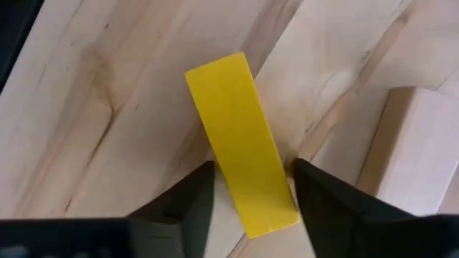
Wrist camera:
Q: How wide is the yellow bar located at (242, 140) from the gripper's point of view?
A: Somewhere near 24 mm.
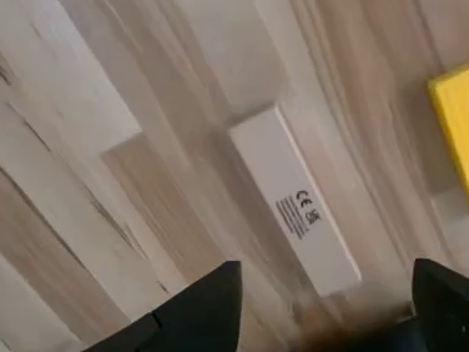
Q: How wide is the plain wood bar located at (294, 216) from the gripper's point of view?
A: Somewhere near 31 mm.
